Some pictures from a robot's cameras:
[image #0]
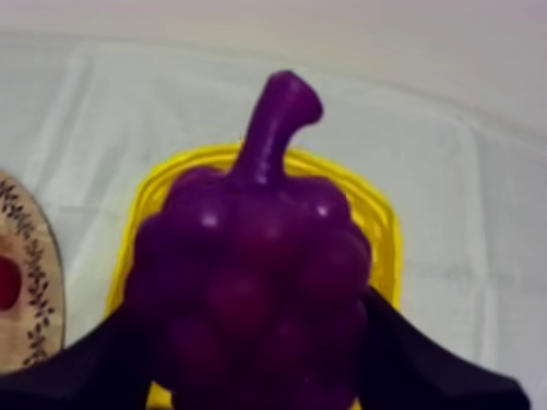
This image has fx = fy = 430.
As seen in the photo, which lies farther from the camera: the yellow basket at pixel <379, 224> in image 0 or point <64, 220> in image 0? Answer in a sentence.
As for the yellow basket at pixel <379, 224> in image 0 and point <64, 220> in image 0, the farther away is point <64, 220> in image 0.
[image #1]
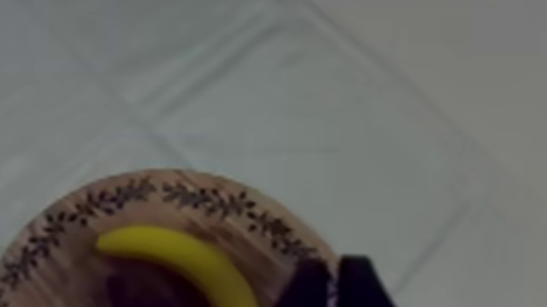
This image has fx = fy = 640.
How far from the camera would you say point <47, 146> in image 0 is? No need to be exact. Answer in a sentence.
Point <47, 146> in image 0 has a depth from the camera of 377 mm.
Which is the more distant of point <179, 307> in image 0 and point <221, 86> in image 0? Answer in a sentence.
When point <179, 307> in image 0 and point <221, 86> in image 0 are compared by camera distance, the farther is point <221, 86> in image 0.
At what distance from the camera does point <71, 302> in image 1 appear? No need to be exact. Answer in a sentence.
The distance from the camera to point <71, 302> in image 1 is 469 mm.
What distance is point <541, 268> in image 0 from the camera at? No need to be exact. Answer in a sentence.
Point <541, 268> in image 0 is at a depth of 394 mm.
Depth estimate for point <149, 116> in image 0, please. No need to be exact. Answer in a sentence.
Seen from the camera, point <149, 116> in image 0 lies at a depth of 405 mm.
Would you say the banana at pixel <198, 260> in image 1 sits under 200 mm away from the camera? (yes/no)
No.
